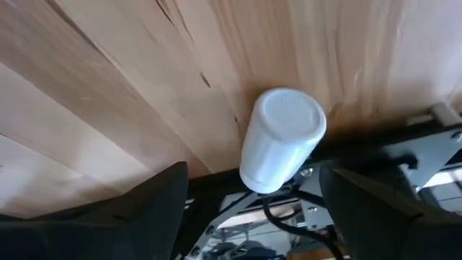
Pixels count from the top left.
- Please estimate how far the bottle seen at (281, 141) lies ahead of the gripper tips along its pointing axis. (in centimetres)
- Close to 1.8 centimetres.
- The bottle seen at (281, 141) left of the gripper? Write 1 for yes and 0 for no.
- 0
